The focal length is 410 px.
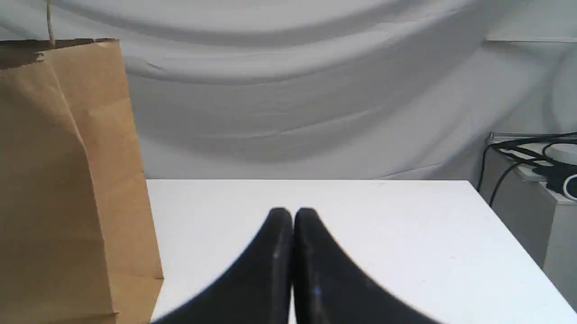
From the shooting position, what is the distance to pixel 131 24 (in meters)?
1.066

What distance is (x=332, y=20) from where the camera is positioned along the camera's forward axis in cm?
107.7

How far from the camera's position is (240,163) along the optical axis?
1.227 m

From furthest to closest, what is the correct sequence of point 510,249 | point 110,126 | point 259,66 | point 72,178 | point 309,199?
point 259,66 > point 309,199 > point 510,249 > point 110,126 > point 72,178

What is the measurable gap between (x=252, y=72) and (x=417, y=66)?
0.461m

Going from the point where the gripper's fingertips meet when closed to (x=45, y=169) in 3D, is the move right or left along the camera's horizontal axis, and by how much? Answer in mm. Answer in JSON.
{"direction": "left", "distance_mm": 162}

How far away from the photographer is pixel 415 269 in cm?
47.5

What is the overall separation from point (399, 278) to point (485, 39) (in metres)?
0.912

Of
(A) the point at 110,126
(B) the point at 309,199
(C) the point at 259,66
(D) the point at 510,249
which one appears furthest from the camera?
(C) the point at 259,66

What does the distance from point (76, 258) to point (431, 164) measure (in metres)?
1.143

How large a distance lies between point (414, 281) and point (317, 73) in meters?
0.754

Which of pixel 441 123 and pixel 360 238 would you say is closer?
pixel 360 238

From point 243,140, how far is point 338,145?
0.929 feet

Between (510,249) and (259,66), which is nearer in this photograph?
(510,249)

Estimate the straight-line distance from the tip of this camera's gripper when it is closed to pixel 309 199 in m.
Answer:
0.520

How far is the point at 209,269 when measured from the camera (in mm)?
476

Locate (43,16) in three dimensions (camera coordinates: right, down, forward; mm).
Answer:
(-638, -314, 1058)

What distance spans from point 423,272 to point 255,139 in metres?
0.787

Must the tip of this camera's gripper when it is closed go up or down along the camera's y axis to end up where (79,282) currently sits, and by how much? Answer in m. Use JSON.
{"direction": "down", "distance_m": 0.075}

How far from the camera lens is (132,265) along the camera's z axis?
14.33 inches

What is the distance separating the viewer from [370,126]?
3.962 feet

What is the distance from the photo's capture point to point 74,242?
292mm

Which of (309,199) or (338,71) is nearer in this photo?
(309,199)

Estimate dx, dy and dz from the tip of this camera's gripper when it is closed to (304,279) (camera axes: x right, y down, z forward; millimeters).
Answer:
(2, -1, -37)

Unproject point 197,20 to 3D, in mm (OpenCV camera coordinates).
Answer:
(-247, -308, 1066)

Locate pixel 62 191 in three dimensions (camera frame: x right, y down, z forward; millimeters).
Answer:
(-156, 36, 279)

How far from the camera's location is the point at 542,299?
0.428m
